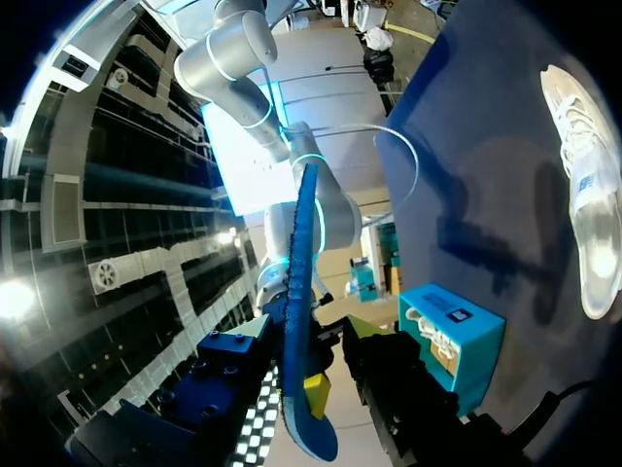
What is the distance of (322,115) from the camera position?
1.910 meters

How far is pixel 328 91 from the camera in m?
1.843

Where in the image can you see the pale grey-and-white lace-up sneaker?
[589,195]

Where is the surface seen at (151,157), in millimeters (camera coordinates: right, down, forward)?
(-3837, -1981, 3623)

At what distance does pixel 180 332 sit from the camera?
3.821m

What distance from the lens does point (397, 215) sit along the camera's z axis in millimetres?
853

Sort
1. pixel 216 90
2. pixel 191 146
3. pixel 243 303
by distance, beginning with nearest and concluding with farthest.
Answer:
pixel 216 90 → pixel 191 146 → pixel 243 303

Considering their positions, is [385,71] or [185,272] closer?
[385,71]

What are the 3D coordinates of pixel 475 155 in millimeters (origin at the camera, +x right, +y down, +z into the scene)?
(354, -176, 300)

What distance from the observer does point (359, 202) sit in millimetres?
2167

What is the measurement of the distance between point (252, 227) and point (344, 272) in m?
1.212

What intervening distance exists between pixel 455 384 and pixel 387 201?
2.085m

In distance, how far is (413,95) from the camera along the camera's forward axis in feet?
1.460

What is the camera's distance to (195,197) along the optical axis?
5.193m

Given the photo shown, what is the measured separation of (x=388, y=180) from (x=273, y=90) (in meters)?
1.121

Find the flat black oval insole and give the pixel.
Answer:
[306,292]

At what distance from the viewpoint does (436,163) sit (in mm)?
464

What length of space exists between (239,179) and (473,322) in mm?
1711

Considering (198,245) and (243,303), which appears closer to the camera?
(198,245)
